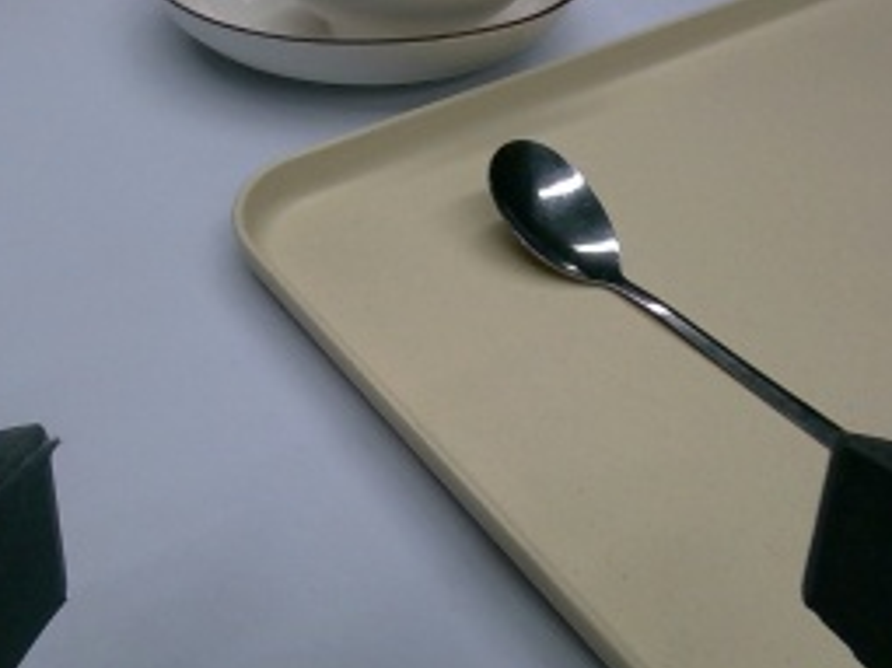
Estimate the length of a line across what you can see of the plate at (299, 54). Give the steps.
True size ≈ 12.7 cm
Edges: (197, 41), (536, 41)
Size in pixels = 536 - 197 = 339 px
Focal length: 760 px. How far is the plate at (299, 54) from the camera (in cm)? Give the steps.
Distance from the camera = focal length · true size / size in pixels = 760 · 12.7 / 339 = 28.5 cm
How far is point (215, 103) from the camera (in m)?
0.290
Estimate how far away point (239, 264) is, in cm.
23.2
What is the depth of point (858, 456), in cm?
8.3
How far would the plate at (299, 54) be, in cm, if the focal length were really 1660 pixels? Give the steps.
Distance from the camera = focal length · true size / size in pixels = 1660 · 12.7 / 339 = 62.2 cm
